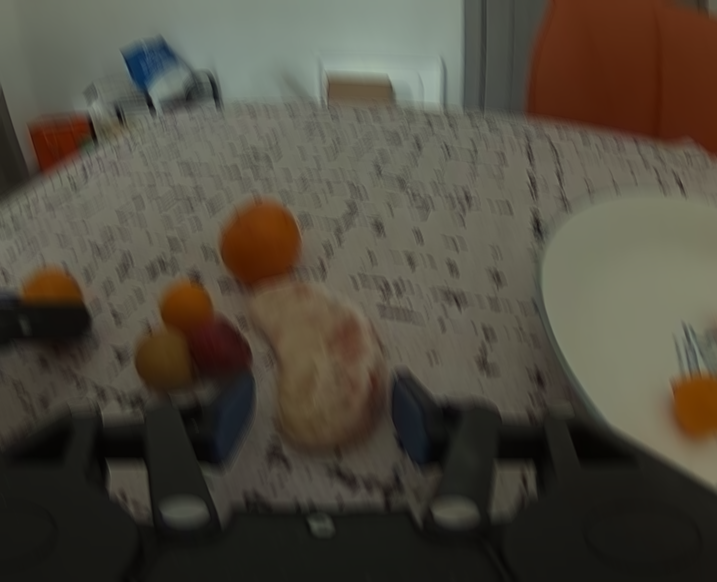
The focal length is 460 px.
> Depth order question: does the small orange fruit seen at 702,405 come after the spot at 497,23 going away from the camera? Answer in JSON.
{"value": false}
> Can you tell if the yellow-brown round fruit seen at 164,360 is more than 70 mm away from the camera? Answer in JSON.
{"value": true}
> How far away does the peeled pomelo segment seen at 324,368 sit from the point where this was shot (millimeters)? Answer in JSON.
{"value_mm": 159}
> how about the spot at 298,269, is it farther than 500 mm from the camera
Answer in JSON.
{"value": false}
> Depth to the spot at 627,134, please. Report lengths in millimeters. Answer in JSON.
{"value_mm": 579}
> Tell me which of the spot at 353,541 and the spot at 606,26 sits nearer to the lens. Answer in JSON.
{"value": "spot at 353,541"}
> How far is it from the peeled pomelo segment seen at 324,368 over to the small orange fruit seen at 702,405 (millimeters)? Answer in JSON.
{"value_mm": 142}
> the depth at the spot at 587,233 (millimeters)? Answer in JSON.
{"value_mm": 198}
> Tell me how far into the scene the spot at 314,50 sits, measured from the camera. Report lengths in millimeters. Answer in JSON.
{"value_mm": 1567}
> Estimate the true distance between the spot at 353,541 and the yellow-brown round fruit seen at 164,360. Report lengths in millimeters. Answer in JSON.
{"value_mm": 137}
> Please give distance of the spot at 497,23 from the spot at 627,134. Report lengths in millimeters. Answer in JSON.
{"value_mm": 991}
